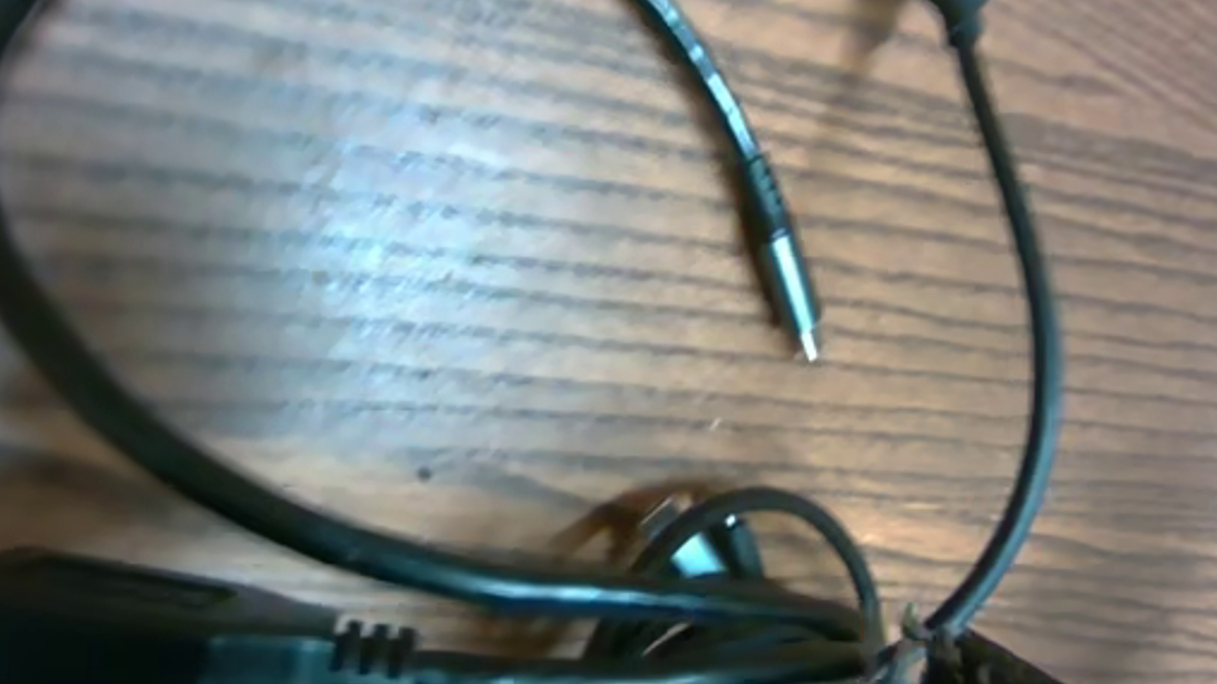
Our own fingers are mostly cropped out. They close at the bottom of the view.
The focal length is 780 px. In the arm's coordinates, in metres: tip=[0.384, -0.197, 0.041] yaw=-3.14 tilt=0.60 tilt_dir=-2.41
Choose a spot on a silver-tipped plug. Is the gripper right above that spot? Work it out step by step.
Silver-tipped plug: pixel (786, 274)
Spot straight below the gripper: (478, 568)
Offset right in the picture ≈ 0.068 m
Offset up in the picture ≈ 0.052 m
Picture right, in the arm's axes = (cos(yaw), sin(yaw)) = (cos(-3.14), sin(-3.14)) = (-1.000, -0.002)
Picture up, in the arm's axes = (-sin(yaw), cos(yaw)) = (0.002, -1.000)
Move = offset right × picture right + offset up × picture up = 0.068 × (-1.000, -0.002) + 0.052 × (0.002, -1.000) = (-0.068, -0.052) m
Target = tip + move = (0.384, -0.197) + (-0.068, -0.052) = (0.316, -0.249) m
Distance to move = √((-0.068)² + (-0.052)²) = 0.086 m
Lined up (within 0.02 m)? 0.086 ≥ 0.02, so no
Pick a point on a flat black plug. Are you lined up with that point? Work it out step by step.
Flat black plug: pixel (87, 646)
Spot straight below the gripper: (478, 568)
Offset right in the picture ≈ -0.051 m
Offset up in the picture ≈ 0.010 m, ignoring height (the point only appears below the landing spot because of the viewpoint)
Picture right, in the arm's axes = (cos(yaw), sin(yaw)) = (cos(-3.14), sin(-3.14)) = (-1.000, -0.002)
Picture up, in the arm's axes = (-sin(yaw), cos(yaw)) = (0.002, -1.000)
Move = offset right × picture right + offset up × picture up = -0.051 × (-1.000, -0.002) + 0.010 × (0.002, -1.000) = (0.051, -0.010) m
Target = tip + move = (0.384, -0.197) + (0.051, -0.010) = (0.435, -0.207) m
Distance to move = √(0.051² + (-0.010)²) = 0.052 m
Lined up (within 0.02 m)? 0.052 ≥ 0.02, so no
